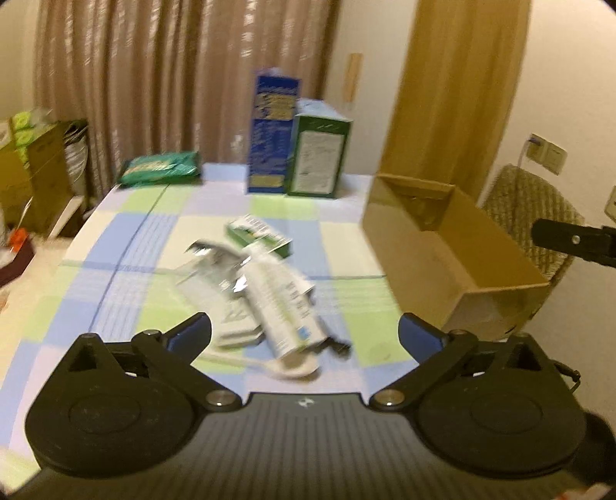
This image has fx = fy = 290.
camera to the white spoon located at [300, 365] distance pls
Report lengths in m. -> 0.319 metres, roughly.
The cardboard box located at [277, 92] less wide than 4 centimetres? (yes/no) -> No.
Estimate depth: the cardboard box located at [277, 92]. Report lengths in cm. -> About 53.2 centimetres.
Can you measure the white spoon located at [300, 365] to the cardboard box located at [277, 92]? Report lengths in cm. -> They're about 50.9 centimetres apart.
